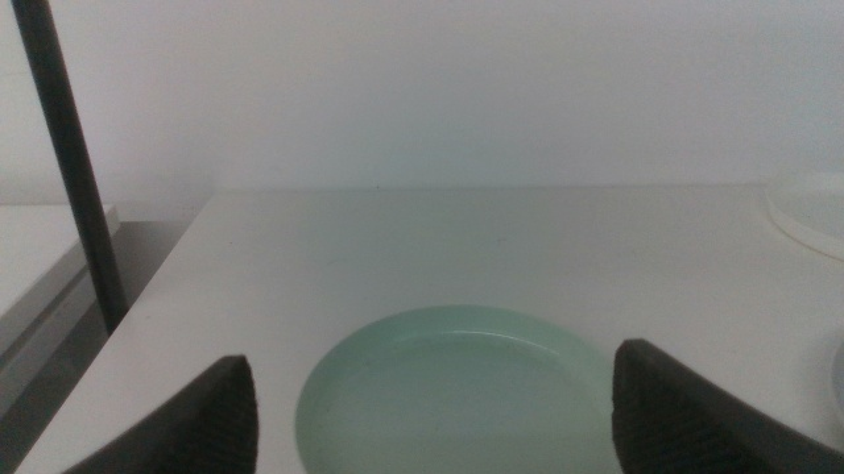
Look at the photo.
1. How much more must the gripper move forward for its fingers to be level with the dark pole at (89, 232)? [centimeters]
29.8 centimeters
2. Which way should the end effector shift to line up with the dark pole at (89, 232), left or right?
left
